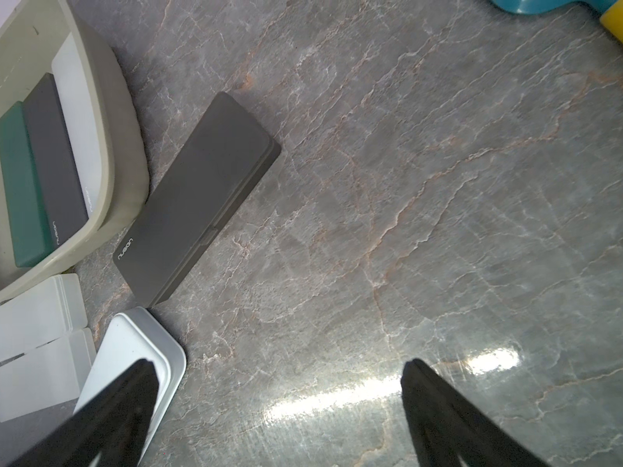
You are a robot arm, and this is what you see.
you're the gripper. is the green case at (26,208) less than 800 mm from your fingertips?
yep
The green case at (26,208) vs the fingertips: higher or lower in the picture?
higher
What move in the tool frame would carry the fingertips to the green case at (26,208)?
left: 306 mm, down: 35 mm, forward: 230 mm
